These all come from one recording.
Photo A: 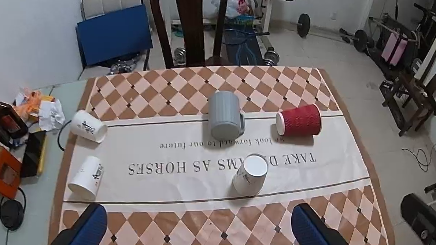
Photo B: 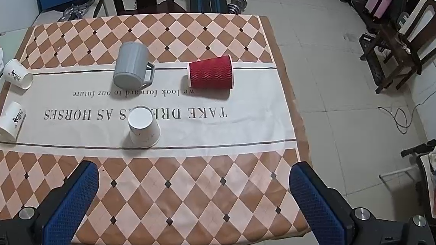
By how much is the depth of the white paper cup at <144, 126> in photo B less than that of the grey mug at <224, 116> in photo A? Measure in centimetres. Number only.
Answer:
7.1
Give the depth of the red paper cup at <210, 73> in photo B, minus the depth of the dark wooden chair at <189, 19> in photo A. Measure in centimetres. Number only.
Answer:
-52.6
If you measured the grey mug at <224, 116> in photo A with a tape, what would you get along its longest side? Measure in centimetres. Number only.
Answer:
13.0
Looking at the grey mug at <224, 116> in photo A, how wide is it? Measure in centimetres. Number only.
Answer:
8.9
